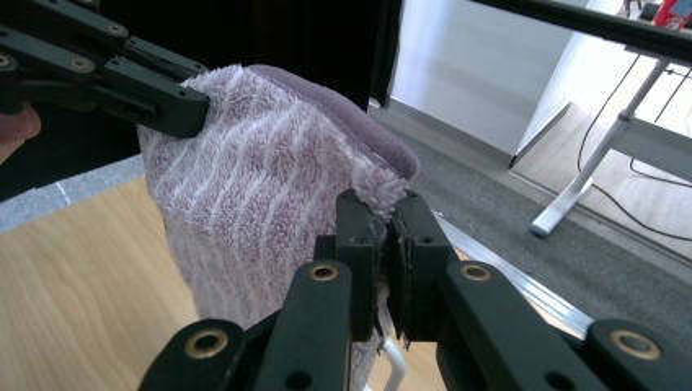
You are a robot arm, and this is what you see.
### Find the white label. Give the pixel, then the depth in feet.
No white label in view, so I can't say.

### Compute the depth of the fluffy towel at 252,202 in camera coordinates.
0.5 feet

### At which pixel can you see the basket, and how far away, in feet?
This photo doesn't show any basket.

